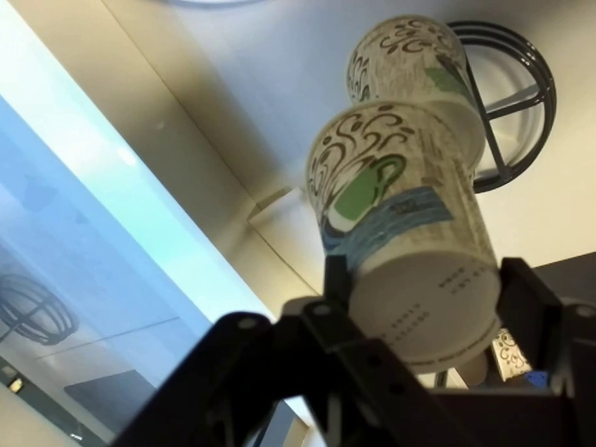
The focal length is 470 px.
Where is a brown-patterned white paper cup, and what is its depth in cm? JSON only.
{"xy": [388, 189], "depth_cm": 16.9}
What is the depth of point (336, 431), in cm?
10.5
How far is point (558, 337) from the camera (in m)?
0.117
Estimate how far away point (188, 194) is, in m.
0.531
